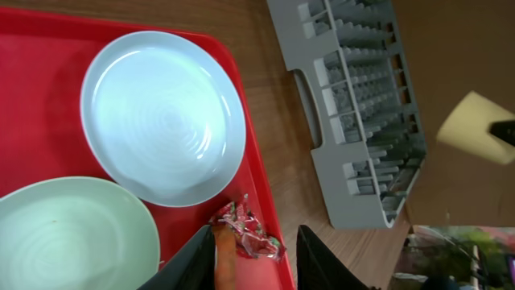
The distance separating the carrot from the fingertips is 8 in.
